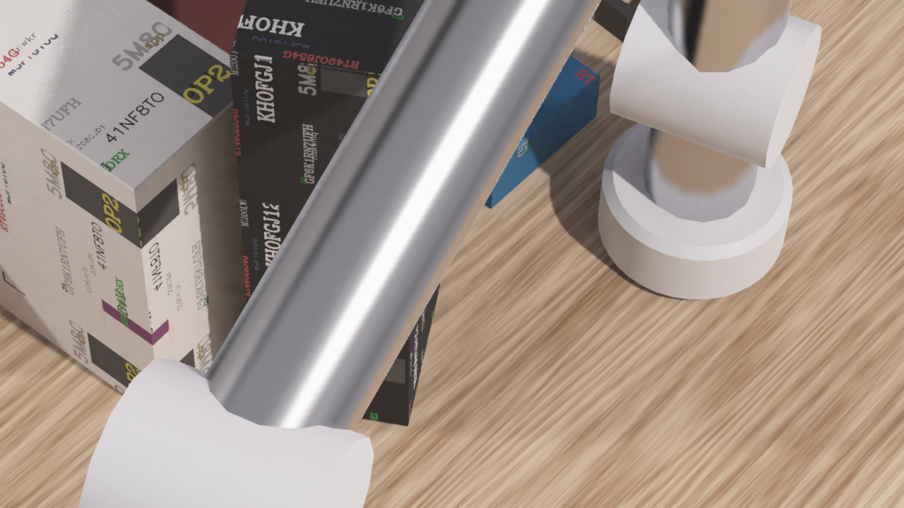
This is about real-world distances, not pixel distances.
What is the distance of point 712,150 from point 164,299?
219 mm

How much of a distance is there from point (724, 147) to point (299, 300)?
0.306 m

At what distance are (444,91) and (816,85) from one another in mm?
427

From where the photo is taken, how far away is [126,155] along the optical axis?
0.928 m

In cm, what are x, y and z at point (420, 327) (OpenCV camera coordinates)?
(-1.2, 2.9, 102.6)

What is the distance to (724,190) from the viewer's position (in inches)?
41.18

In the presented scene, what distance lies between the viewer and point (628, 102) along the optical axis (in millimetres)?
1008

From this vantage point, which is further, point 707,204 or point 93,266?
point 707,204

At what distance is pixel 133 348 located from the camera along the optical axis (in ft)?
3.312

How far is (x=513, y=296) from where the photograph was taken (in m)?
1.079

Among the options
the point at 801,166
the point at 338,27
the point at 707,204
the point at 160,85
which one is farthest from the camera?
the point at 801,166

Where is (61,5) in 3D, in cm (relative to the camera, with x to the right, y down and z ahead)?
(-14.3, -9.1, 96.8)

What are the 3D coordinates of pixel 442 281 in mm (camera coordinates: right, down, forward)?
(-4, 11, 1083)

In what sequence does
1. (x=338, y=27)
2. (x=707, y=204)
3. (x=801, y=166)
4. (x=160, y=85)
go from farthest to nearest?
(x=801, y=166) → (x=707, y=204) → (x=160, y=85) → (x=338, y=27)

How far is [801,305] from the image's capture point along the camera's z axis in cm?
108.0

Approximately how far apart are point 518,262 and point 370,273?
0.348 metres

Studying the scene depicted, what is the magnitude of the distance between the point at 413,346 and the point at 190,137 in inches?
5.25

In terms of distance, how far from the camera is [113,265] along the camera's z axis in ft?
3.187

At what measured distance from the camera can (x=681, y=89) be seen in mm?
995

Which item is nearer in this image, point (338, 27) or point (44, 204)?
point (338, 27)

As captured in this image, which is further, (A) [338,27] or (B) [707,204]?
(B) [707,204]

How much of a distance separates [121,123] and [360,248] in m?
0.216

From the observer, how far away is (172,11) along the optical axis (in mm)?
1091
